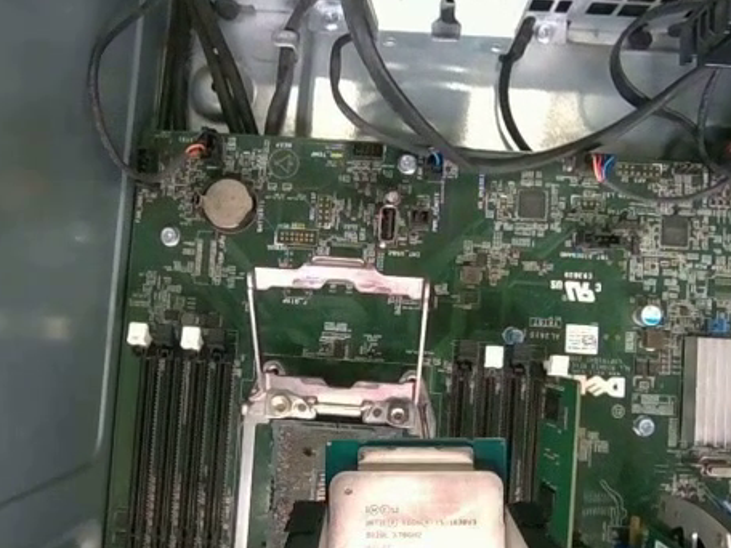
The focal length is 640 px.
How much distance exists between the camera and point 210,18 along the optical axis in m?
0.275

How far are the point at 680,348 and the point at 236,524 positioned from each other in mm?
190

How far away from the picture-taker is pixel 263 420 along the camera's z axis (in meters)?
0.253

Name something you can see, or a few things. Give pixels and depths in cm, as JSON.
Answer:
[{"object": "cpu cover", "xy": [327, 278], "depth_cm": 25.8}]

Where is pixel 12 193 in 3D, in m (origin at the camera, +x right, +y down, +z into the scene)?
(-0.102, -0.023, 0.184)

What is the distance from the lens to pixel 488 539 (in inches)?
5.97

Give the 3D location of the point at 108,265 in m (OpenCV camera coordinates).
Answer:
(-0.101, -0.003, 0.251)

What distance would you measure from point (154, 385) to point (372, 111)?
0.146 metres

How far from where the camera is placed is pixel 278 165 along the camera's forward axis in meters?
0.263

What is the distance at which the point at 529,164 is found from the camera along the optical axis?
0.823 ft

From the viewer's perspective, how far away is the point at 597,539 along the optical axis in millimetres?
246

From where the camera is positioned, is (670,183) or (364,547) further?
(670,183)

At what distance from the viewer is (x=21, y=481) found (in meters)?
0.199

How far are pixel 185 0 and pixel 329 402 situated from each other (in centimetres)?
18.2

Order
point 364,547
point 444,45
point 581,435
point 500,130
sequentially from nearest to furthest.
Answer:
point 364,547
point 444,45
point 581,435
point 500,130

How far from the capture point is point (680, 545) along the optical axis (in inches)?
8.11

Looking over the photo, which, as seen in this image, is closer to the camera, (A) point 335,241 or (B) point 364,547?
(B) point 364,547

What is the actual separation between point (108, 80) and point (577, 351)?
20.8cm
